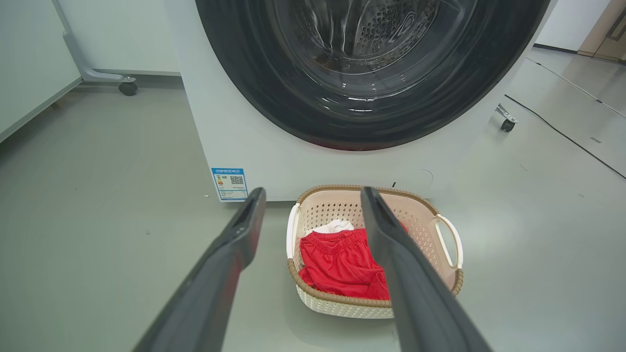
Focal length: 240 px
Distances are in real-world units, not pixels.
The straight-line distance between the spot at <413, 36> and the spot at <152, 81> is 117 centimeters.
The distance between the lens and the spot at <356, 36> is 40 centimeters.
The spot at <82, 37> lies at roughly 89 centimeters from the camera.
The spot at <82, 37> and the spot at <186, 154> are 73 centimeters apart.
The spot at <152, 81> appears at a camera distance of 108 centimeters.
In this image, the spot at <59, 231> is behind the spot at <413, 36> by roughly 12 centimeters.
A string stretched from the spot at <541, 209> to the spot at <356, 36> would measure 85 centimeters.
